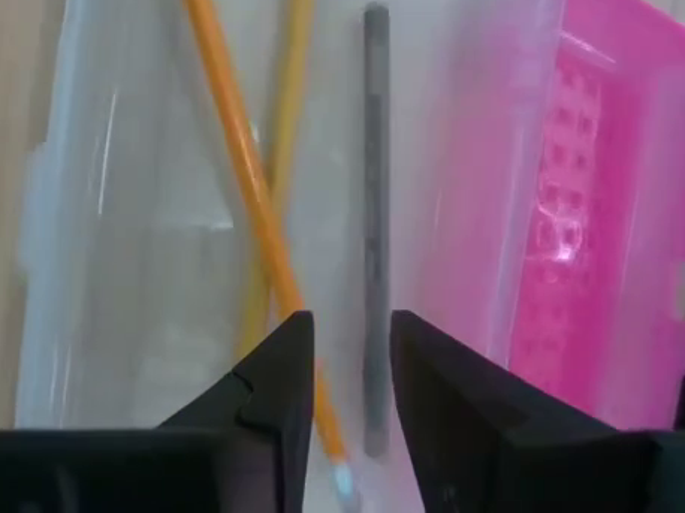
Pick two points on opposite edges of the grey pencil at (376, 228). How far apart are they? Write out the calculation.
Real size ≈ 15.6 cm
Endpoints: (376, 5), (376, 456)
Size in the image = 456 − 5 = 451 px
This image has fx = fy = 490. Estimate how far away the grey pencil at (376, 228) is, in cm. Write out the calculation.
Distance from the camera = focal length × real size ÷ size in the image = 490 × 15.6 ÷ 451 = 16.9 cm
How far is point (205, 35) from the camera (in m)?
0.137
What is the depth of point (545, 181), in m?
0.213
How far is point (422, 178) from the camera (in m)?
0.173
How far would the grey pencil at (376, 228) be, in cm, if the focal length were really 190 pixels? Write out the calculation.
Distance from the camera = focal length × real size ÷ size in the image = 190 × 15.6 ÷ 451 = 6.6 cm
